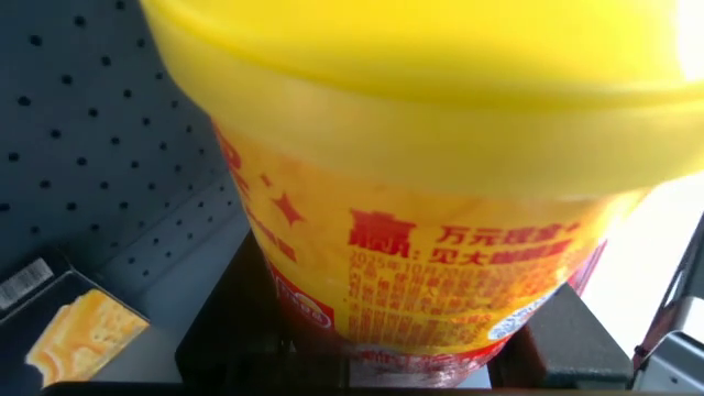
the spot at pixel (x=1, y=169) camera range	21 centimeters
